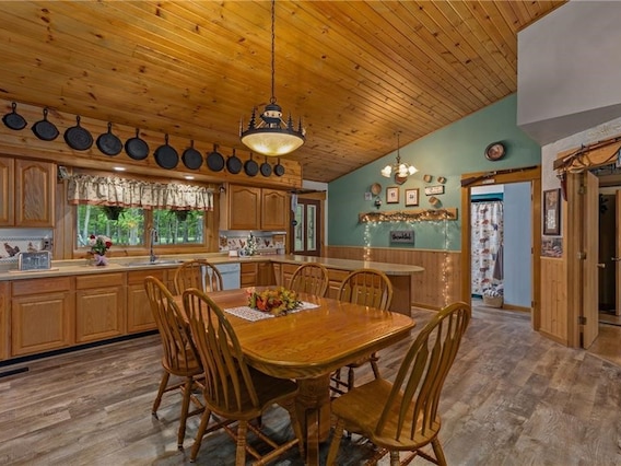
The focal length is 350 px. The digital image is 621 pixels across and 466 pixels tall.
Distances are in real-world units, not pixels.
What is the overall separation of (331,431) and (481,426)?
0.99 meters

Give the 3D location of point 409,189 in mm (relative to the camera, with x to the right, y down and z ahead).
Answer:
(1702, -746, 5984)

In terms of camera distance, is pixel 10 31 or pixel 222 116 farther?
pixel 222 116

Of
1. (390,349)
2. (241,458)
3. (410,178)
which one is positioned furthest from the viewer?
(410,178)

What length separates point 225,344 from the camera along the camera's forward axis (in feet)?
4.96

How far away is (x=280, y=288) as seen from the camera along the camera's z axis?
242cm

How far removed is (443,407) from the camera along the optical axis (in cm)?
251

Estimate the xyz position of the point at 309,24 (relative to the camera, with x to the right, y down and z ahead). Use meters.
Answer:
(-0.01, -1.83, 3.03)

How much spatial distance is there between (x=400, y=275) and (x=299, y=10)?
8.49ft

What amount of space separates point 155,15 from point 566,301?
4.87 m

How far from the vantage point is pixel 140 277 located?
387 cm

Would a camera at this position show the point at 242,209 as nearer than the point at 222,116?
No

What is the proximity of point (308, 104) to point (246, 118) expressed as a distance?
80 cm

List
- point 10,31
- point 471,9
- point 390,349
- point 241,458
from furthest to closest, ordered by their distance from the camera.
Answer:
1. point 390,349
2. point 471,9
3. point 10,31
4. point 241,458

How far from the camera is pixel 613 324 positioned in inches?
189

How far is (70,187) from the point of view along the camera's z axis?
3.85m

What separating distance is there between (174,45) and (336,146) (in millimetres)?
3092

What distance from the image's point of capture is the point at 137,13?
258cm

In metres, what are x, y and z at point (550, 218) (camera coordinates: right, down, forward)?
(2.83, -0.17, 4.12)

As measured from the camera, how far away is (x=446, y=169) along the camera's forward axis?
219 inches

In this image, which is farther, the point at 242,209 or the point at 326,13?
the point at 242,209

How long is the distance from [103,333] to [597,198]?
5.71 m

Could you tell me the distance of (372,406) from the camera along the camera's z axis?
5.40 feet
